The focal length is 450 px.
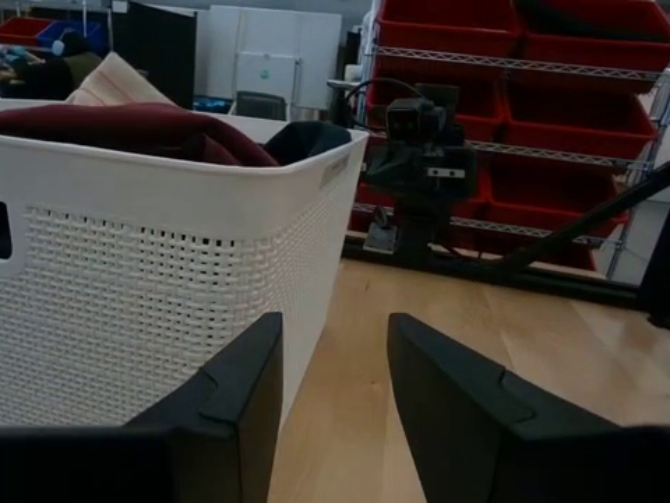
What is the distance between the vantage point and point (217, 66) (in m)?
4.58

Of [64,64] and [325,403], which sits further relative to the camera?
[64,64]

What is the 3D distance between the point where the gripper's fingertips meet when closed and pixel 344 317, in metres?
0.45

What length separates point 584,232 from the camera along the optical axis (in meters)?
0.72

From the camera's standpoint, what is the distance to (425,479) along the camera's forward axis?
0.282 feet

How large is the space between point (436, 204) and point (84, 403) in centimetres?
61.0

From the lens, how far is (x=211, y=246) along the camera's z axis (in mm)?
142

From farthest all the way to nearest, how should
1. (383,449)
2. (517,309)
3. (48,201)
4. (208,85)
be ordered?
1. (208,85)
2. (517,309)
3. (383,449)
4. (48,201)

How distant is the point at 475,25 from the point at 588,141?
2.233ft

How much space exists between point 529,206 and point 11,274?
2.21 m

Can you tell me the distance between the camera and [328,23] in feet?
14.64

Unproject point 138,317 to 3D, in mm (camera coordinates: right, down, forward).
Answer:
(-70, 24, 155)

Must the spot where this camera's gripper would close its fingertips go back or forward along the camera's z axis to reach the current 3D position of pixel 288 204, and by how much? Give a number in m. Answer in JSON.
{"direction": "forward", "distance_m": 0.053}

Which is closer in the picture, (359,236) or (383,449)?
(383,449)

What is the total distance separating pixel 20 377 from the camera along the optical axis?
173 millimetres

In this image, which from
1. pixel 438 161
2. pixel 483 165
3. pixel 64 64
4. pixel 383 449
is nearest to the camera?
pixel 383 449

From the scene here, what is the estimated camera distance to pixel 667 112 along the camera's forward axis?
1997mm

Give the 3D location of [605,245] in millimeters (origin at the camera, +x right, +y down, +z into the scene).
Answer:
(1228, -28, 2165)

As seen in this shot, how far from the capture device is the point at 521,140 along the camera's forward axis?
202.2cm

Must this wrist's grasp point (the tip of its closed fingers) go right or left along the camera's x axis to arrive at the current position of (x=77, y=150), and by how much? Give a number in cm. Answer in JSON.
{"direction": "left", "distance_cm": 8.2}

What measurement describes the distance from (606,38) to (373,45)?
90.2cm

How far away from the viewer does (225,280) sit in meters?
0.15

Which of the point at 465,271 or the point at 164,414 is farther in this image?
the point at 465,271

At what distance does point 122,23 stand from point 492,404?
4568mm

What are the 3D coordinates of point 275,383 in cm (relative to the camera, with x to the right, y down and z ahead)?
(-1.2, 2.5, 8.6)

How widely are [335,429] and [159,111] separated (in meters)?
0.27

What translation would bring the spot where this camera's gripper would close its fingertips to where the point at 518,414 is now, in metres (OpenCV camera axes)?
(0.024, 0.002, -0.047)
